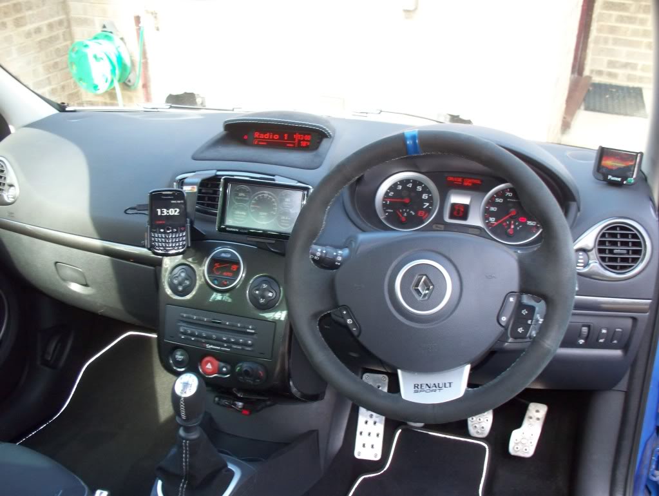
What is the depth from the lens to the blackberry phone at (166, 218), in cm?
110.7
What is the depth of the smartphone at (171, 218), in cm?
112.2
